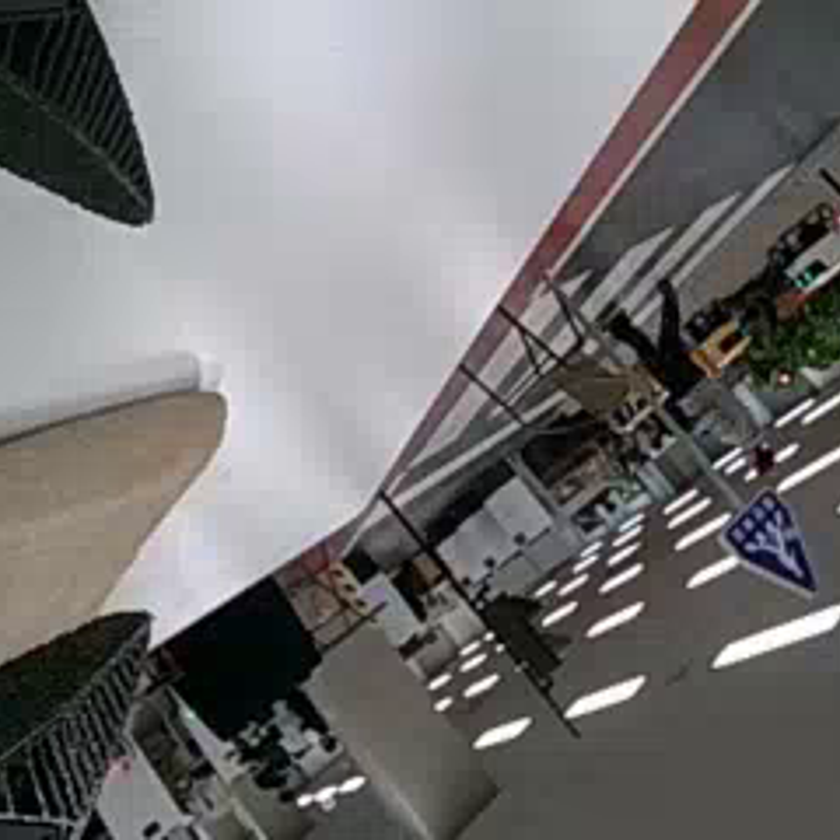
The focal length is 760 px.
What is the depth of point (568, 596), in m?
9.501
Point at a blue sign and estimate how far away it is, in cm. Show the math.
Pixel: (761, 537)
Opposite edges: (741, 511), (817, 588)
Apparent span = √((817 - 741)² + (588 - 511)²) = 108 px
Real span ≈ 47.3 cm
Distance = focal length · real span / apparent span = 760 · 47.3 / 108 = 332.9 cm
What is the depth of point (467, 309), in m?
0.670
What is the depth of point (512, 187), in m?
0.511
